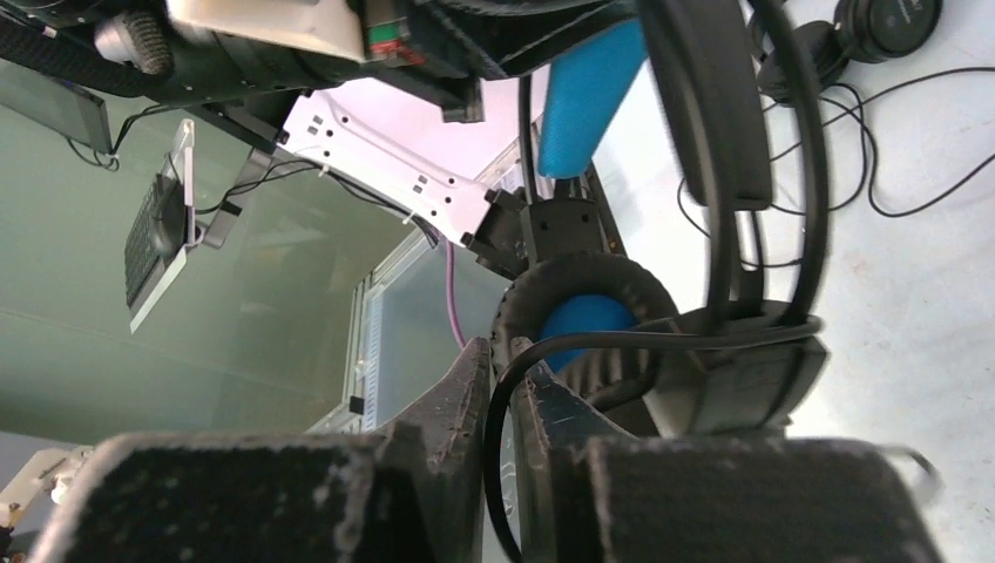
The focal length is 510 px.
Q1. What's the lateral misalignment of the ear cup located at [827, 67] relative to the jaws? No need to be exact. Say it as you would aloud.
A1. Right two hundred sixty-eight millimetres.

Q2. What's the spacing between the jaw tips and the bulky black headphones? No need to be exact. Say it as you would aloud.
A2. Four hundred nineteen millimetres.

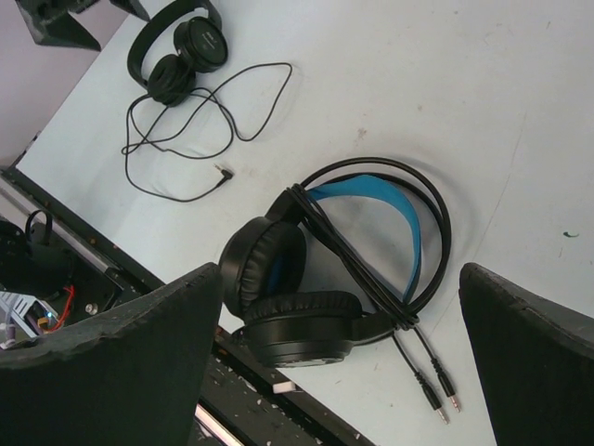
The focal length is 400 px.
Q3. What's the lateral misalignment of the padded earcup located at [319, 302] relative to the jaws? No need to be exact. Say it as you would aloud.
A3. Left seventeen millimetres.

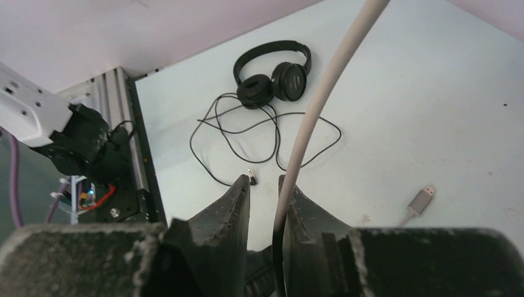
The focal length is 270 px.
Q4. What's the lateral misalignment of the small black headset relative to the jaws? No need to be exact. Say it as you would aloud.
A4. Left eleven millimetres.

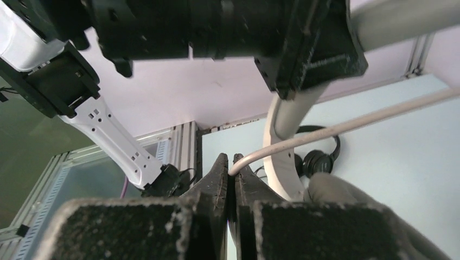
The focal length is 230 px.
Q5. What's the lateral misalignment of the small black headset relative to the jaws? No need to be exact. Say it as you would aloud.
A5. Right one hundred eighty-three millimetres.

